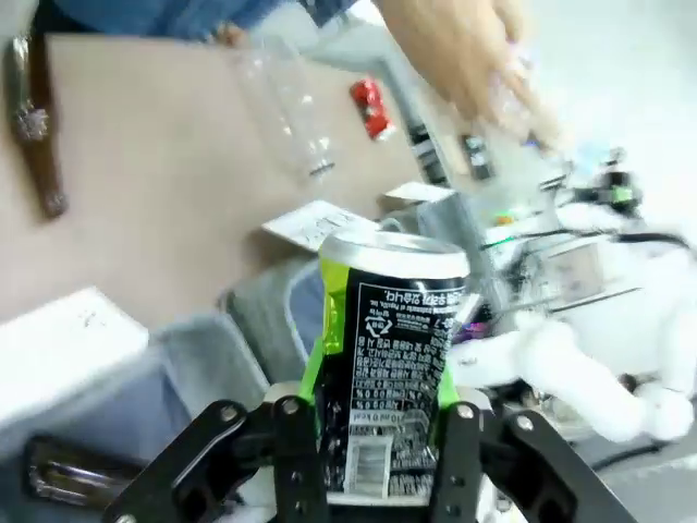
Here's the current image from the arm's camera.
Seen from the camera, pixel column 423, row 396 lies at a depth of 115 millimeters.
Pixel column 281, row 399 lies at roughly 111 millimeters from the camera.
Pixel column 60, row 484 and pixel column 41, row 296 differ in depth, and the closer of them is pixel column 60, row 484.
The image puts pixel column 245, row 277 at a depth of 453 millimeters.
